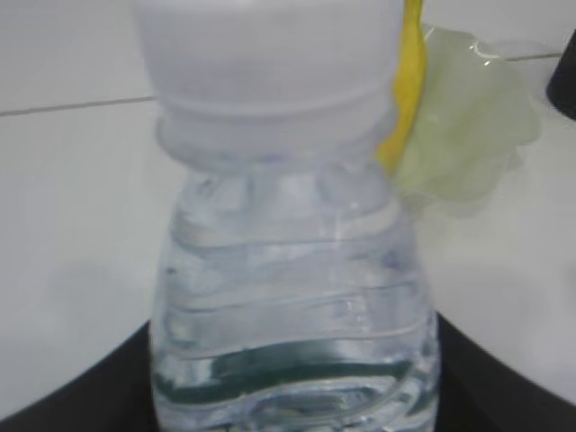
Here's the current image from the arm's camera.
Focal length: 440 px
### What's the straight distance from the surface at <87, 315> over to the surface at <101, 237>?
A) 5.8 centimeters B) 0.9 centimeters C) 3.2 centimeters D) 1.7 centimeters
A

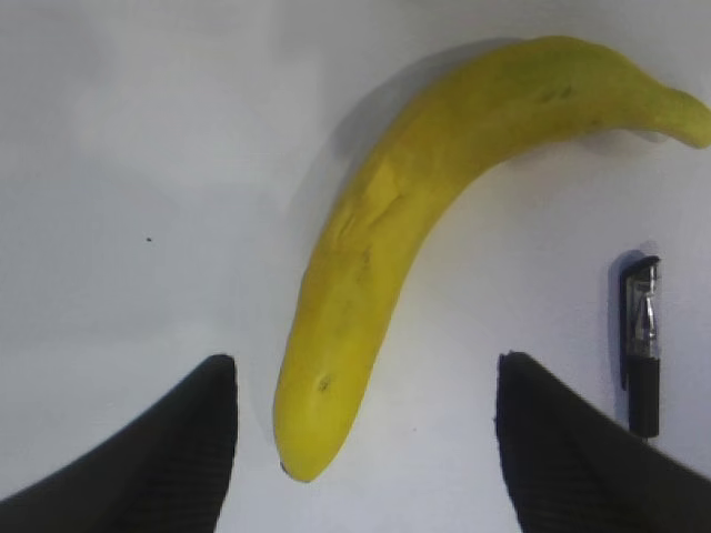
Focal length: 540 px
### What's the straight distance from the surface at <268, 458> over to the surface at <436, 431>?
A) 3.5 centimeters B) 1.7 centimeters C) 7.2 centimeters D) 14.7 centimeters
C

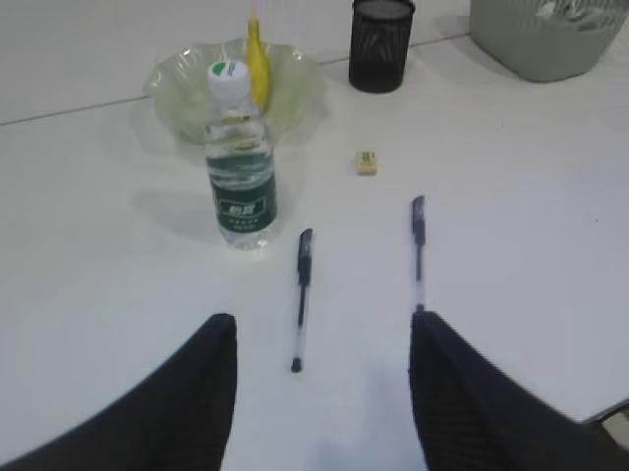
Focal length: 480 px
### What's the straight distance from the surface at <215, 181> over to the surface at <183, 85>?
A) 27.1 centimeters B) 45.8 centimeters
A

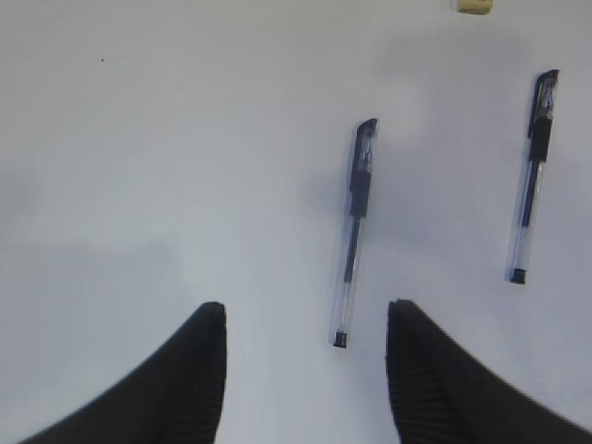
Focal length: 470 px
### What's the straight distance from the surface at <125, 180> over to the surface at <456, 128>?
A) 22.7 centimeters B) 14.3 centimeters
A

